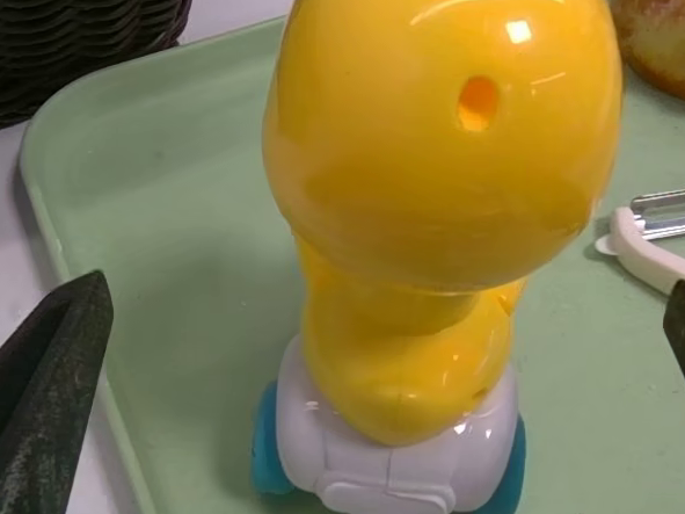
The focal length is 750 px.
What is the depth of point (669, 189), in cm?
22.4
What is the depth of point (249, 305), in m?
0.202
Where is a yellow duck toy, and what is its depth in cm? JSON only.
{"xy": [445, 100], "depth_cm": 8.3}
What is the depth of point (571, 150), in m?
0.088
